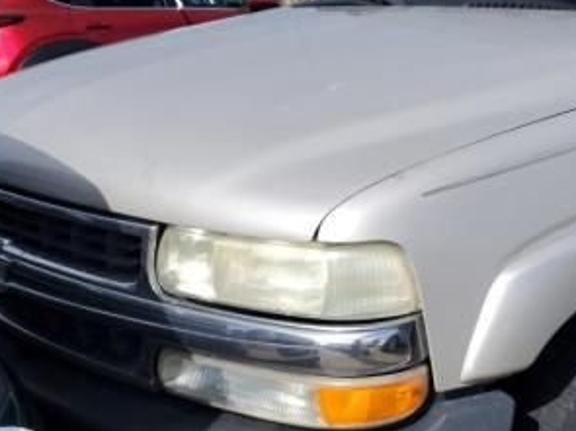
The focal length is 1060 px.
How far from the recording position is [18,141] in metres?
2.34

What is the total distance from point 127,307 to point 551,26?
125cm

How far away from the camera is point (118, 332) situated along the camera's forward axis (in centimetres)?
206

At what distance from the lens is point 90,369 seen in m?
2.18

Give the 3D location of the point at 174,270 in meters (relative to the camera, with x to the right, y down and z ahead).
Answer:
(-0.20, 0.10, 1.94)

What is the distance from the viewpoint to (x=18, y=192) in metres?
2.31

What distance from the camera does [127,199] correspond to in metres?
1.99

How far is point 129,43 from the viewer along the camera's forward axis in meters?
3.14

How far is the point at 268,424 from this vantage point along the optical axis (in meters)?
1.90

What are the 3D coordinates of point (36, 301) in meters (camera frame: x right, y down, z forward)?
(-0.52, 0.18, 2.26)

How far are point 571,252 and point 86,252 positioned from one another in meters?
0.93

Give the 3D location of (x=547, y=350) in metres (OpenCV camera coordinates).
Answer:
(0.51, 0.26, 2.05)

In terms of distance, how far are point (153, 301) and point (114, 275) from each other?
14cm

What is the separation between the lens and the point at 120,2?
34.9 feet

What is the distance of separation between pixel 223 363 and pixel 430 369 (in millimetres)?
374

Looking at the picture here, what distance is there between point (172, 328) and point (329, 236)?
0.37 m

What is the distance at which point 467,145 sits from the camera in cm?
189

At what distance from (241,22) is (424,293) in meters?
1.72
